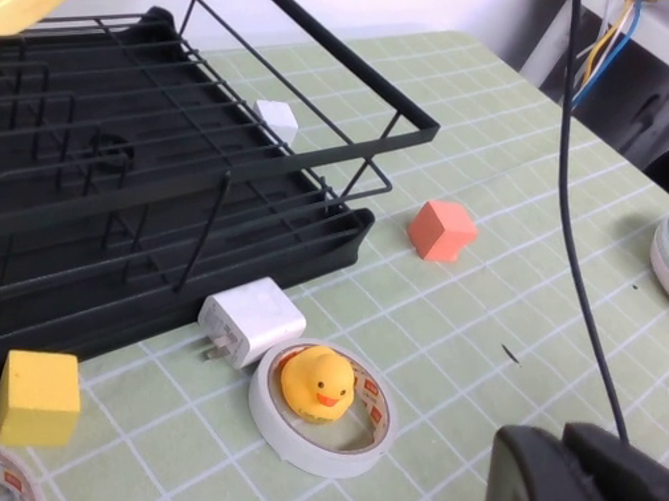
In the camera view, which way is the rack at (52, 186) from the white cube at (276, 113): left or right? left
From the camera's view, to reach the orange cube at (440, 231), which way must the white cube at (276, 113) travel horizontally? right
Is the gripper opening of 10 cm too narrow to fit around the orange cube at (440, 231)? nope
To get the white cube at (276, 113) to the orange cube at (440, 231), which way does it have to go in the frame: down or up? down
